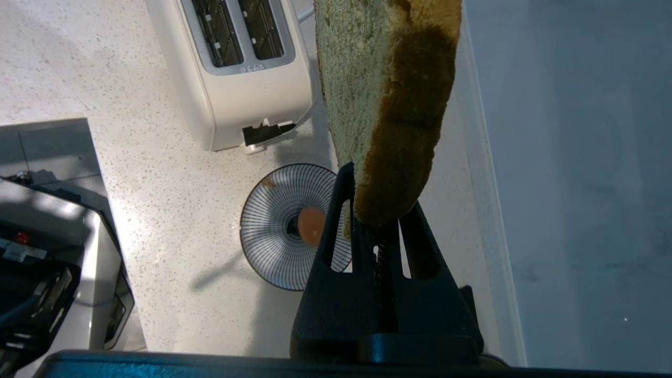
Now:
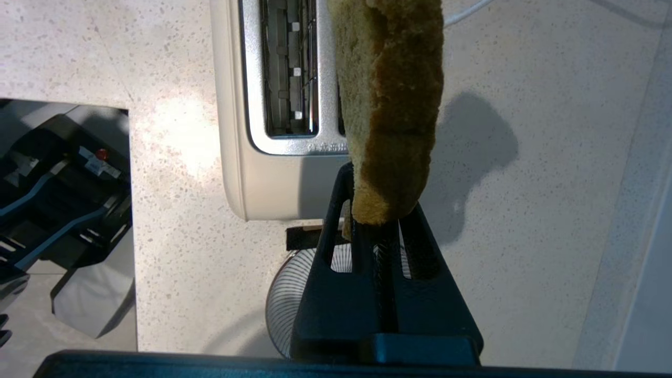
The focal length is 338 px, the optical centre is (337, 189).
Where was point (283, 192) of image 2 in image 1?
[231, 100]
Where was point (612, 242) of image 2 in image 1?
[466, 140]
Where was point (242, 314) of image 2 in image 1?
[222, 266]
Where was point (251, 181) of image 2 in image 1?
[209, 95]
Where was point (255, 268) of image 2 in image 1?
[221, 223]
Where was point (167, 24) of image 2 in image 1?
[104, 49]
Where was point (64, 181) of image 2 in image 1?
out of view
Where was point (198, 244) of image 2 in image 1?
[169, 215]
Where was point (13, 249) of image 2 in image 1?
out of view
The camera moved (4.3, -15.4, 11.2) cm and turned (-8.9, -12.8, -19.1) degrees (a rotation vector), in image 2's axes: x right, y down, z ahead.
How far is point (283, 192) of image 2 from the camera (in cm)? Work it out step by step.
In image 1: (231, 100)
Lens distortion: small
Without the rotation = (231, 100) rotated by (8.9, 12.8, 19.1) degrees = (349, 27)
Shift in y = 27 - 192 = -165 px
Pixels from centre = 27 - 189 = -162 px
Depth = (focal length * move down - pixels from centre * move ahead) / shift = (338 * (-15.4) - (-162) * 11.2) / (-165) = (-5205.2 - (-1814.4)) / (-165) = -3390.8 / (-165) = 20.6 cm
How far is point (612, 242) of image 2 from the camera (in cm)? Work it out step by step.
In image 1: (466, 140)
Lens distortion: small
Without the rotation = (466, 140) rotated by (8.9, 12.8, 19.1) degrees = (587, 142)
Shift in y = 142 - 242 = -100 px
Pixels from centre = 142 - 189 = -47 px
Depth = (focal length * move down - pixels from centre * move ahead) / shift = (338 * (-15.4) - (-47) * 11.2) / (-100) = (-5205.2 - (-526.4)) / (-100) = -4678.8 / (-100) = 46.8 cm
